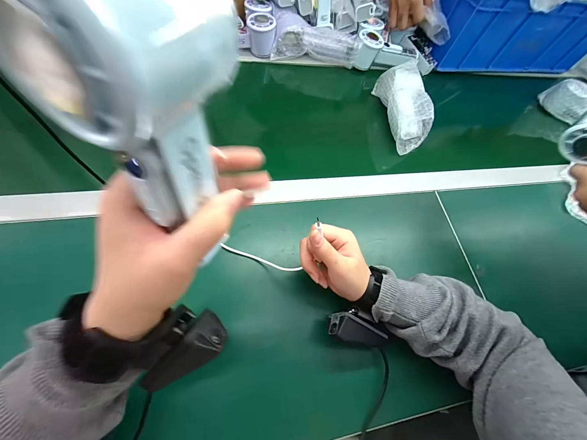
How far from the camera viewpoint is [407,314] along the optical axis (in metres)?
0.29

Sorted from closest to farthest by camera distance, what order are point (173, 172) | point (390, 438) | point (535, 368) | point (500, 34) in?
1. point (173, 172)
2. point (535, 368)
3. point (500, 34)
4. point (390, 438)

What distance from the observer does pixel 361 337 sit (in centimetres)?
29.4

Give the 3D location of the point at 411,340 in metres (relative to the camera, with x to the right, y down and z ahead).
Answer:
(0.136, 0.137, 0.294)

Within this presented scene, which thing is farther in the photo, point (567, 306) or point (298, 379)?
point (567, 306)

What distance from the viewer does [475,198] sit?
1.650ft

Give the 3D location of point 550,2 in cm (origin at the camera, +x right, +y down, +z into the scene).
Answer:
(50.6, -42.9, 50.6)

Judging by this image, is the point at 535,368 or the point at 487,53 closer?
the point at 535,368

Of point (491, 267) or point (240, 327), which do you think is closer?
point (240, 327)

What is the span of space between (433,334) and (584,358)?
0.29 meters

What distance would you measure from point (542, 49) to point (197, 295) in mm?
974

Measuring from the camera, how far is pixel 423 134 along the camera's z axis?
1.626 ft

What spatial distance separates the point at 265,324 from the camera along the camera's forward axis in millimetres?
336

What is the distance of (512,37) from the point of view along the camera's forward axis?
1.992 feet

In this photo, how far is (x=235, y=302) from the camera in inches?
13.36

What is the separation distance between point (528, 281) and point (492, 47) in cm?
55.7

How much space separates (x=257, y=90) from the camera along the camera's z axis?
868 millimetres

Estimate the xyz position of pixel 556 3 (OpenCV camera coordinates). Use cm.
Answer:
(51.1, -42.0, 49.9)

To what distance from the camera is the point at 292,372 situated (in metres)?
0.32

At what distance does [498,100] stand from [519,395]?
2.794ft

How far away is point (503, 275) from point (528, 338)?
21.0 centimetres

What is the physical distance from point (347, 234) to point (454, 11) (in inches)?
24.40

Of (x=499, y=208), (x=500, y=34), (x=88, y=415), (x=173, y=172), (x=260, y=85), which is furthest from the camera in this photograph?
(x=260, y=85)
